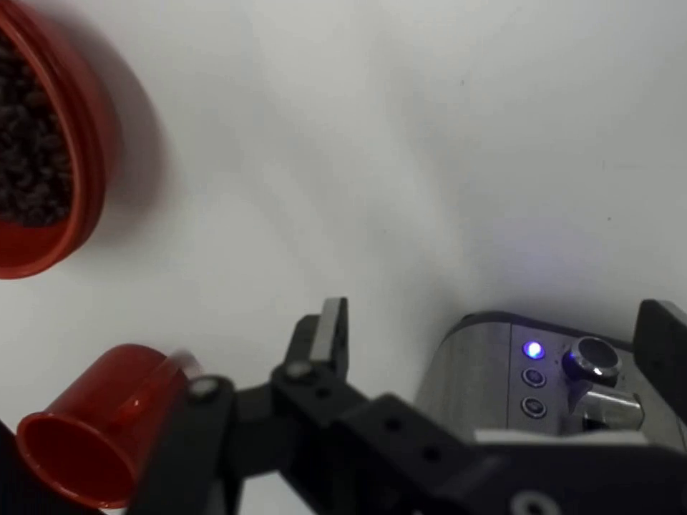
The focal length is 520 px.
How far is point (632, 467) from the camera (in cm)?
9.1
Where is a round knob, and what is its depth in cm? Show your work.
Pixel: (592, 362)
Edges: (565, 355), (620, 364)
Apparent size = sqrt((620 - 565)^2 + (364 - 355)^2) = 56 px
Actual size ≈ 2.4 cm
Depth = focal length * actual size / apparent size = 520 * 2.4 / 56 = 22.3 cm
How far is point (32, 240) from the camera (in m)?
0.327
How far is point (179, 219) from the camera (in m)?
0.334
